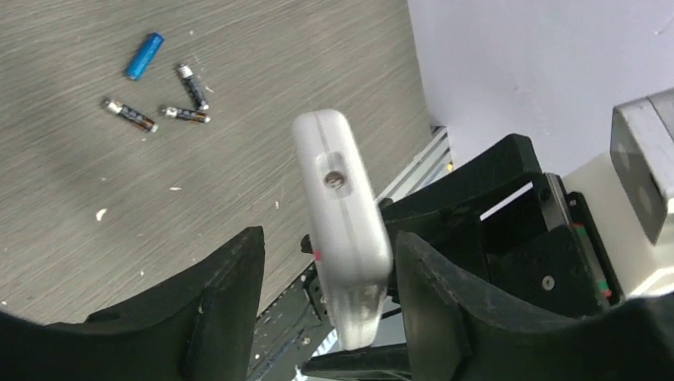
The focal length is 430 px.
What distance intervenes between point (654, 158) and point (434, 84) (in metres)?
0.608

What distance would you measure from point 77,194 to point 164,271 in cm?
10.1

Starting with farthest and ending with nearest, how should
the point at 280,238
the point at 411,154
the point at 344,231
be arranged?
the point at 411,154
the point at 280,238
the point at 344,231

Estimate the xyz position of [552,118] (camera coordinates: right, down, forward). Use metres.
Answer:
(0.326, -0.109, 0.640)

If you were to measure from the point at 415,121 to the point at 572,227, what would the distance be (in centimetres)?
53.2

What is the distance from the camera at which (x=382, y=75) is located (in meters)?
0.606

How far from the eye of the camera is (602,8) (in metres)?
0.529

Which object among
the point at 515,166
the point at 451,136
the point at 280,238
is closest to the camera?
the point at 515,166

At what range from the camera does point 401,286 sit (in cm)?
12.5

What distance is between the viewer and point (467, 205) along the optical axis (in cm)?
19.8

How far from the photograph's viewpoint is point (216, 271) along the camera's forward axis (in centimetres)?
10.0

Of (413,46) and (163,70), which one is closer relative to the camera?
(163,70)

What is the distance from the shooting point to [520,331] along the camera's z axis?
0.048 metres

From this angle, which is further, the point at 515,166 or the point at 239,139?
the point at 239,139

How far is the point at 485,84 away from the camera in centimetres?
66.8

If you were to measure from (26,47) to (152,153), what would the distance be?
11.3 centimetres

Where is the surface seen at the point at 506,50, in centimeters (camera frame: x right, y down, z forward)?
(25.0, -20.6, 62.1)

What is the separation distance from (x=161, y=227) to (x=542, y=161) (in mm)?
587

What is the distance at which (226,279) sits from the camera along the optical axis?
0.095 metres

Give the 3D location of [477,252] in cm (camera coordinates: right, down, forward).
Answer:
(6.7, 2.9, 20.2)

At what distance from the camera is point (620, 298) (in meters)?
0.160

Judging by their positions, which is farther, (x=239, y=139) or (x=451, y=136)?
(x=451, y=136)

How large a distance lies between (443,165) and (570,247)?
0.624 meters
